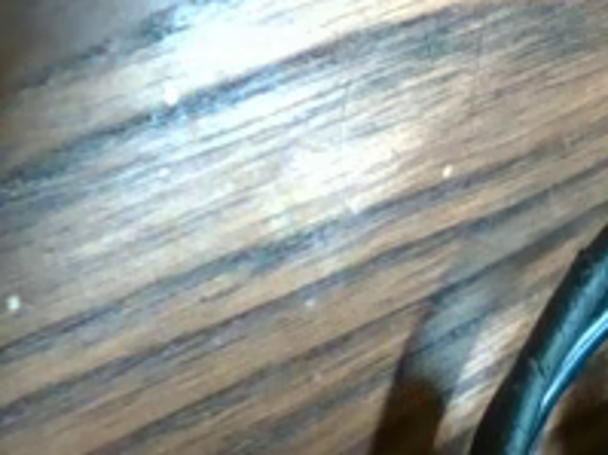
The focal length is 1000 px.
### Let me know the depth of the spot at pixel [154, 215]. I need it in mm.
Roughly 82 millimetres.

### What's the length of the vector from the spot at pixel [215, 322] to the spot at pixel [218, 172]? I need it in mm.
Roughly 13 millimetres.

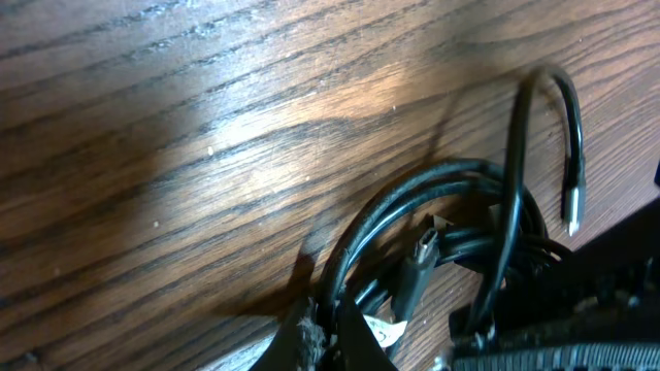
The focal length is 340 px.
### Let me know the depth of the spot at pixel [314, 18]. I need it in mm.
Roughly 81 millimetres.

### What's the length of the vector from the spot at pixel [516, 85] to the spot at pixel [423, 83]? I need it in mm.
Roughly 52 millimetres.

